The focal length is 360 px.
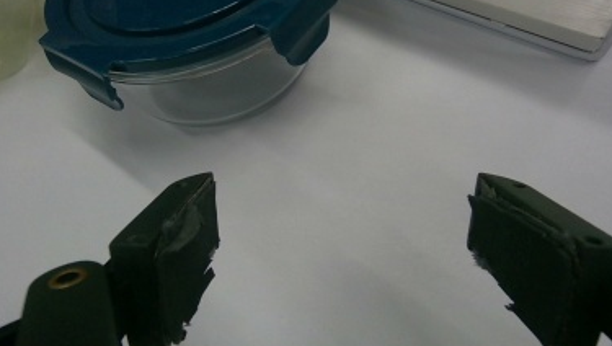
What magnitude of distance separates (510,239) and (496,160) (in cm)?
11.4

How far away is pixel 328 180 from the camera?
18.7 cm

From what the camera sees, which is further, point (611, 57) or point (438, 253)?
point (611, 57)

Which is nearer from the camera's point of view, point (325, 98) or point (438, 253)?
point (438, 253)

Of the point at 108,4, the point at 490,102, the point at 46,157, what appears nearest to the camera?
the point at 108,4

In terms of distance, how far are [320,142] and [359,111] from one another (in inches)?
1.22

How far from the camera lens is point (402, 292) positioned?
0.15 meters

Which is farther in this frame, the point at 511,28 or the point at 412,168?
the point at 511,28

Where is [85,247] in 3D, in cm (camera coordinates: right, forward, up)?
(-11.5, 18.7, -3.9)

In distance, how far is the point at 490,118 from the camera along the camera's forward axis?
193 millimetres

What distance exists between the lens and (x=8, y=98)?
25.8 cm

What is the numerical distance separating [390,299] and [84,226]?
0.539 ft

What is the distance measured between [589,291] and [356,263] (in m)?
0.10

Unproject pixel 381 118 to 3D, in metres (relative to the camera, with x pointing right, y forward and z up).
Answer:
(0.043, 0.203, 0.031)

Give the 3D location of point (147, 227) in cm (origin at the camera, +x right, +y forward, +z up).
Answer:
(-3.1, 7.1, -1.1)

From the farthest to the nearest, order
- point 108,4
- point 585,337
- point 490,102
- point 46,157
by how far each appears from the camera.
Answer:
point 46,157 → point 490,102 → point 108,4 → point 585,337

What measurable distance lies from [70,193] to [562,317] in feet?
0.76

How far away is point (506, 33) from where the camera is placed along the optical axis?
22.1 cm

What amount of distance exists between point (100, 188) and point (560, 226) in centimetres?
21.7

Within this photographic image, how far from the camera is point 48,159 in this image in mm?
223

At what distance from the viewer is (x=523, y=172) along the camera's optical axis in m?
0.17

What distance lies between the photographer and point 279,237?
0.573 ft

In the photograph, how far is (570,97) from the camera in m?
0.19
